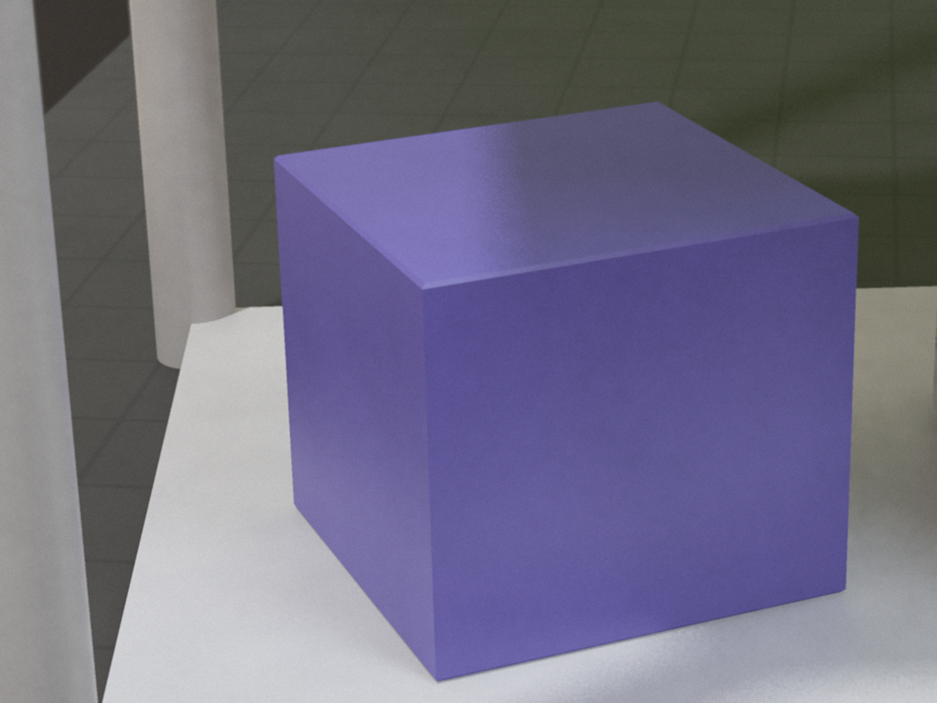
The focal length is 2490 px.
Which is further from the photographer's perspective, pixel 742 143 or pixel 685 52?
pixel 685 52

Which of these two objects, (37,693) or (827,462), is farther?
(827,462)

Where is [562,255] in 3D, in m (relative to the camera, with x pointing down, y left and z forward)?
(-0.018, -0.017, 0.455)

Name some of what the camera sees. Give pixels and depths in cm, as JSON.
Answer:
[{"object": "box", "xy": [567, 380], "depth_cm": 46.1}]

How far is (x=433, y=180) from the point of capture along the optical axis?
19.63 inches

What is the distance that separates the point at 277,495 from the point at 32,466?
0.192 metres

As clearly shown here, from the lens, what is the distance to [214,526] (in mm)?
539

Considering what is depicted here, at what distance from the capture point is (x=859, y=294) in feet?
2.166

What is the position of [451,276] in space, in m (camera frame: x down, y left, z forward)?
(-0.014, 0.003, 0.446)

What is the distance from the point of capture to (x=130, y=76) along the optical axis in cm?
92.7

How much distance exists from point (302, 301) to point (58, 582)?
0.499ft

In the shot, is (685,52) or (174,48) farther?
(685,52)

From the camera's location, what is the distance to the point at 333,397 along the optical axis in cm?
50.5

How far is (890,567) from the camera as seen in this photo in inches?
20.19

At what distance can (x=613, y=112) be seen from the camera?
1.768 ft

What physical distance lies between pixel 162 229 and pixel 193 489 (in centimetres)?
10.9

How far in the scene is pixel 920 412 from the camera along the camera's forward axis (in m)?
0.587

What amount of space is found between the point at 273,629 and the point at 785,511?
0.104 m
